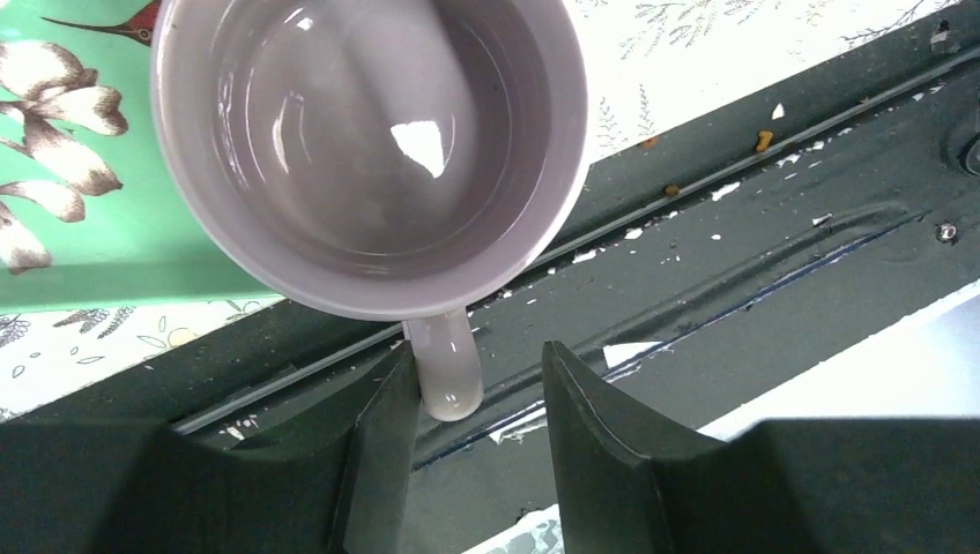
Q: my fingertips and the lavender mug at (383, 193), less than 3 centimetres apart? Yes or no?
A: no
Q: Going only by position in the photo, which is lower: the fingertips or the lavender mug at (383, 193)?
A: the fingertips
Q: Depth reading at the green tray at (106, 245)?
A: 17.4 centimetres
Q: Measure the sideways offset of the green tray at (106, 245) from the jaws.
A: left by 13.4 centimetres
